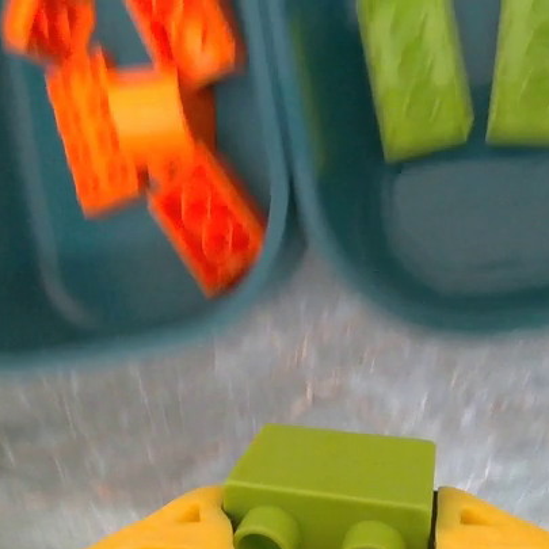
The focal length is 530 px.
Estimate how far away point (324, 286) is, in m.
0.227
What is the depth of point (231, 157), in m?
0.231
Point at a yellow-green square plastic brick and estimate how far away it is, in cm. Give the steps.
Pixel: (410, 37)
Edge pixels: (370, 82), (464, 63)
Size in the image = √((464 - 370)² + (82 - 63)²) = 96 px
Physical size ≈ 3.6 cm
Depth = focal length × physical size / size in the image = 530 × 3.6 / 96 = 19.9 cm
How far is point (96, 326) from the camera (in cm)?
25.2
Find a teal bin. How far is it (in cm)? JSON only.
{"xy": [18, 283], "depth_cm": 24.4}
